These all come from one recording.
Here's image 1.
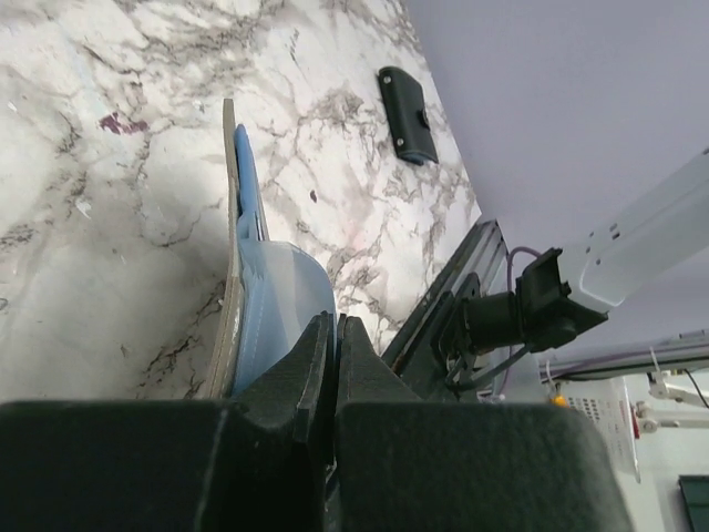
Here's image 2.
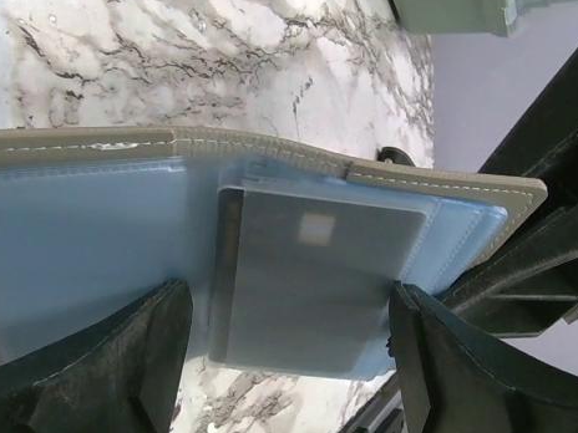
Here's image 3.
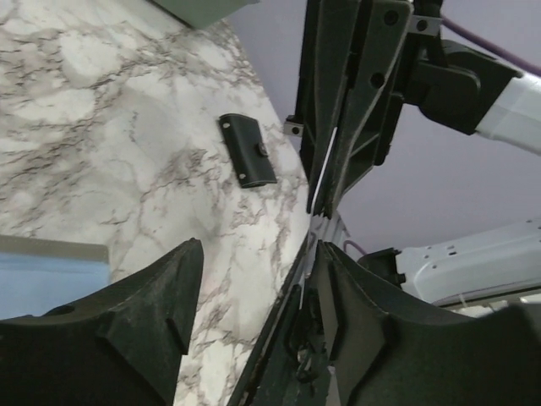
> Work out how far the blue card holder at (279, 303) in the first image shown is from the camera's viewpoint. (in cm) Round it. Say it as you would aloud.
thirteen centimetres
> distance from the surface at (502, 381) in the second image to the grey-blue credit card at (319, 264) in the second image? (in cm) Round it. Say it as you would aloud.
seven centimetres
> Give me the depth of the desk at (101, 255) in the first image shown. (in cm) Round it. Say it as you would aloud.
nineteen centimetres
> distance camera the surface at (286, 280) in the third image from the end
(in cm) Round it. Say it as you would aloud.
thirteen centimetres
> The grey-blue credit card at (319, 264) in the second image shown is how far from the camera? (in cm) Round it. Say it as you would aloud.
fourteen centimetres
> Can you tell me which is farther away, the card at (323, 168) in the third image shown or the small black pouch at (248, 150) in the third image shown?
the small black pouch
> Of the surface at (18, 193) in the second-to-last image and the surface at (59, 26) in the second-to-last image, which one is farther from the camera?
the surface at (59, 26) in the second-to-last image
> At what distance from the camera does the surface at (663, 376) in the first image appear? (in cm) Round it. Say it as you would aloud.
one hundred twenty-two centimetres
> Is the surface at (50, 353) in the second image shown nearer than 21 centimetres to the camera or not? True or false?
true
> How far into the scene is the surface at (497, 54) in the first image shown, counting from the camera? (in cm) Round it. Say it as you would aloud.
sixty-six centimetres
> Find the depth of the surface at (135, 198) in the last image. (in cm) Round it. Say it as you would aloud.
twenty-nine centimetres
